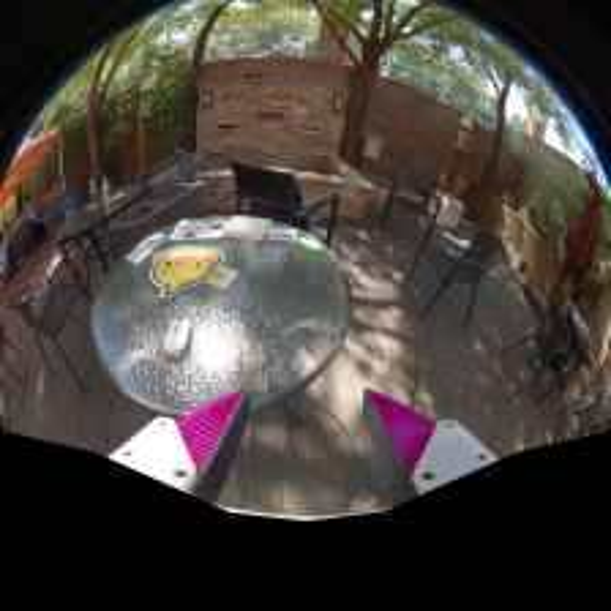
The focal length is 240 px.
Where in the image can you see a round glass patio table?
(219, 342)

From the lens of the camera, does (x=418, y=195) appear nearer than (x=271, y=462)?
No

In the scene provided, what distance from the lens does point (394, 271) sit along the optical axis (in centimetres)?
209.4

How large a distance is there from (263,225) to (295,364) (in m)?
0.549

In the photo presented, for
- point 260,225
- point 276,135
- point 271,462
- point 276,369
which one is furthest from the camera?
point 276,135

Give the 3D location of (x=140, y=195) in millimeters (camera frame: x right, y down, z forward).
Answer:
(-1069, -709, 1132)

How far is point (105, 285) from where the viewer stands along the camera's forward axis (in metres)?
0.543

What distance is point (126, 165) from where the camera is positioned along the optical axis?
2785 millimetres

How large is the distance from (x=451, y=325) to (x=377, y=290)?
0.700m

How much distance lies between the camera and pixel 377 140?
3.593 meters

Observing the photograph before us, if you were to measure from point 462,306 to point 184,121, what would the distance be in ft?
15.159

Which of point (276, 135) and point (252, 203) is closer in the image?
point (252, 203)

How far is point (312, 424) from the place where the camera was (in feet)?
3.492

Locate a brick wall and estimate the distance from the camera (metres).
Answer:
[287,110], 3.023 metres

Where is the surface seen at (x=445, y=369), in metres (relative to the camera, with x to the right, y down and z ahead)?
(0.956, 0.443, 1.385)

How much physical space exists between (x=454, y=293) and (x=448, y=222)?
6.217 ft

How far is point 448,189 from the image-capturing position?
11.087ft

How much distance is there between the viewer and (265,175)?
3.744ft

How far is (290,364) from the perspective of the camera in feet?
1.584
